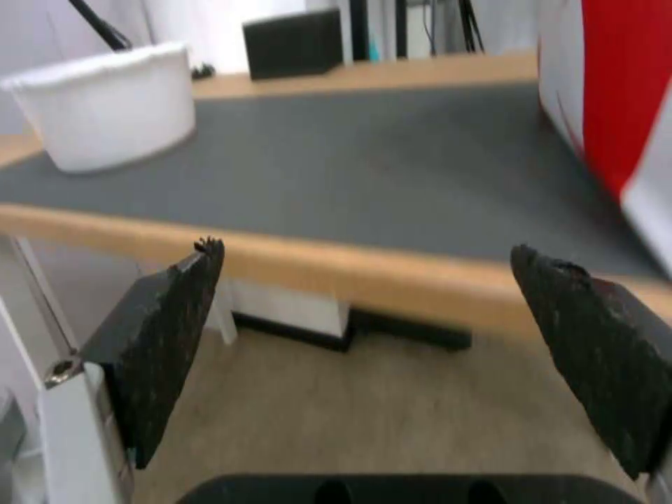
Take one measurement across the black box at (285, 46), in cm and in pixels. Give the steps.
Physical size ≈ 22.2 cm
Edges: (247, 53), (341, 38)
Size in pixels = √((341 - 247)² + (53 - 38)²) = 95 px
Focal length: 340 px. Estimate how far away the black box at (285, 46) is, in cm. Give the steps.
Distance from the camera = focal length × physical size / size in pixels = 340 × 22.2 / 95 = 79.5 cm
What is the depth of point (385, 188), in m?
0.30
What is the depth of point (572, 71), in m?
0.23
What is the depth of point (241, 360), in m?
1.30
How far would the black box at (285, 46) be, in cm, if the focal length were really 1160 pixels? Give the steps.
Distance from the camera = focal length × physical size / size in pixels = 1160 × 22.2 / 95 = 271.1 cm
